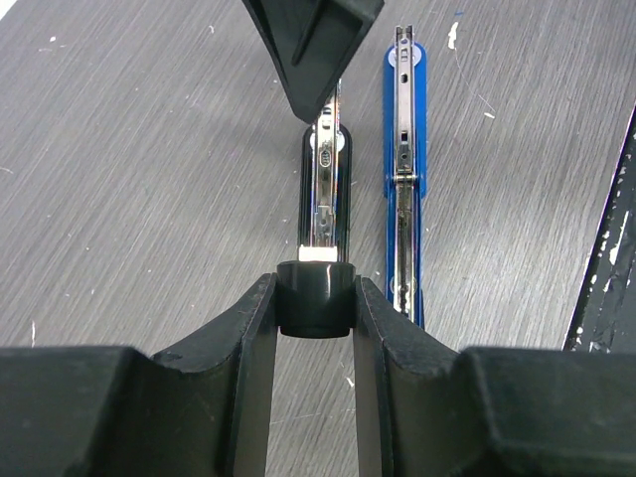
Operator: How far from the camera would you say the blue stapler @ column 404, row 149 is? Use cm.
Robot: 28.7 centimeters
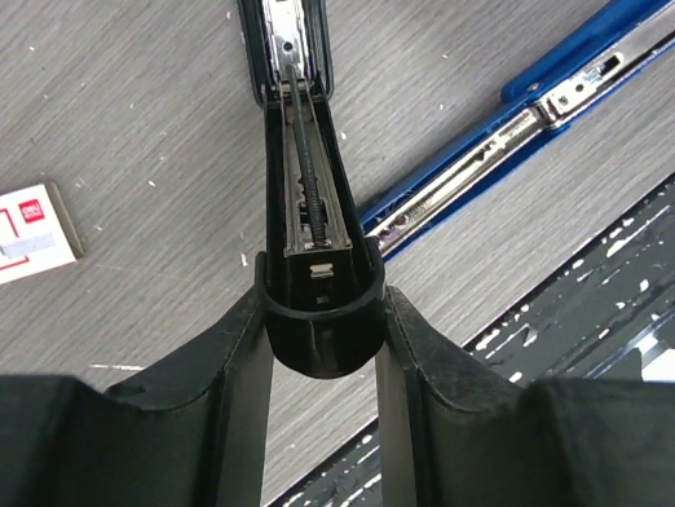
Operator: How far from the camera would you say the spot at pixel column 450, row 498 is? Use cm.
Robot: 6.2 centimeters
